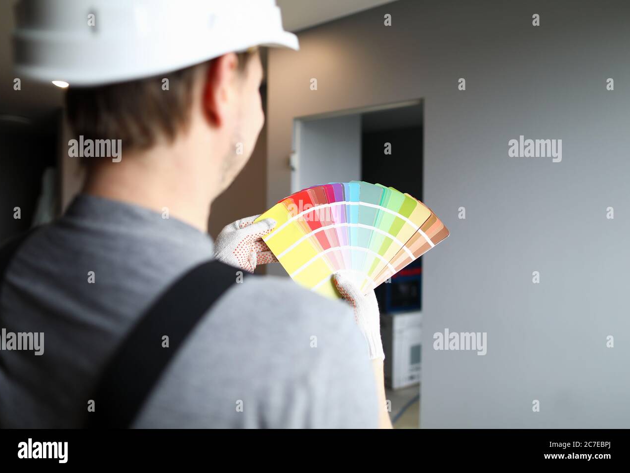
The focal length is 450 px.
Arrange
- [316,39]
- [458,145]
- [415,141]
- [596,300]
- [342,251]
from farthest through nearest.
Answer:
1. [415,141]
2. [316,39]
3. [458,145]
4. [596,300]
5. [342,251]

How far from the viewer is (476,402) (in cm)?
235

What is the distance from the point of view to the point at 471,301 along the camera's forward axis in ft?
7.73

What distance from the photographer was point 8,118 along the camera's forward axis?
20.0ft

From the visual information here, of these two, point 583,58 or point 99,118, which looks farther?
point 583,58

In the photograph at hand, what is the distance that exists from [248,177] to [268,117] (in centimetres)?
84

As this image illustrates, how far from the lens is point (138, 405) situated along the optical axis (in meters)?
0.38

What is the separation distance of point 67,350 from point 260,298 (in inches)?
7.0

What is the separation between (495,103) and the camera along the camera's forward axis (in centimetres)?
225

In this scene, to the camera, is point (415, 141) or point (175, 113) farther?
point (415, 141)

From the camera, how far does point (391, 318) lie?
368 cm

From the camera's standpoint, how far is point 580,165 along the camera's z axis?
2037 millimetres

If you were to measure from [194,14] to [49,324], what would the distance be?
335 mm

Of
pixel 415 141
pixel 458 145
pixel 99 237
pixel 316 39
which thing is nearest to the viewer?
pixel 99 237

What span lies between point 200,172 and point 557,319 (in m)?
2.10

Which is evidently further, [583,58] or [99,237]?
[583,58]

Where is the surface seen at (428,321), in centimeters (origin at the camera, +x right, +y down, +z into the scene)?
(64, 48, 252)

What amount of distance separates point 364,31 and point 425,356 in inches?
77.8

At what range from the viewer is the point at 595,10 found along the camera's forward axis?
1.98 meters

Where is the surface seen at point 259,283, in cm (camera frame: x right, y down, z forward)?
(-5, 4, 42)

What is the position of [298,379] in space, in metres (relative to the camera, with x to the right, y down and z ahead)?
(-0.01, 0.12, 0.39)

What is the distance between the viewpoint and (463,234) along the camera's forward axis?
2.36 metres

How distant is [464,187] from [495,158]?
207mm
